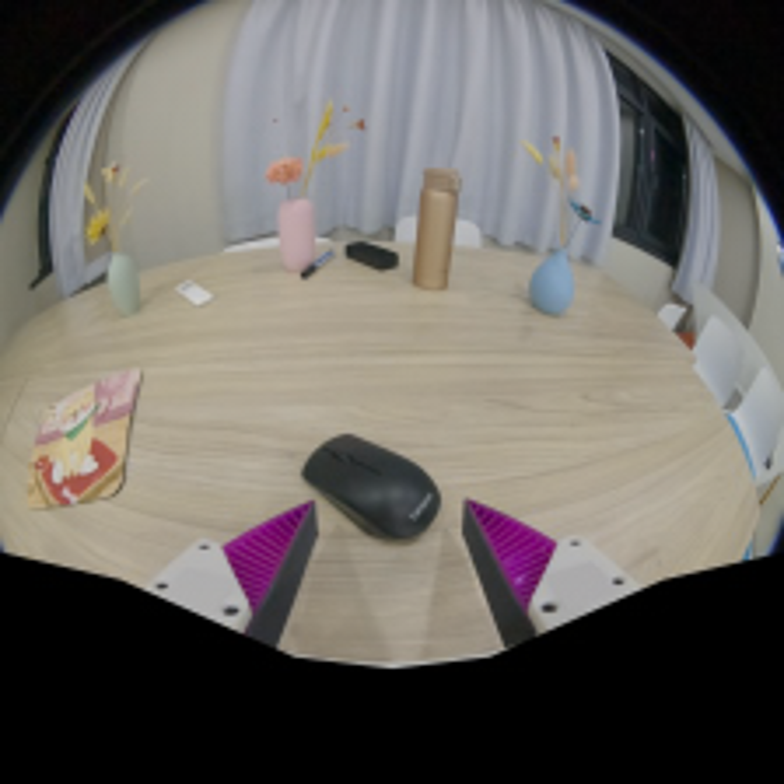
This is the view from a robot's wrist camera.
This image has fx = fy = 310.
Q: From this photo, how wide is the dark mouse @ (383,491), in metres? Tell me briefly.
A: Around 0.055 m, I'd say.
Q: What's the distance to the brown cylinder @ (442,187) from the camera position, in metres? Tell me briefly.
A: It's about 0.394 m away.
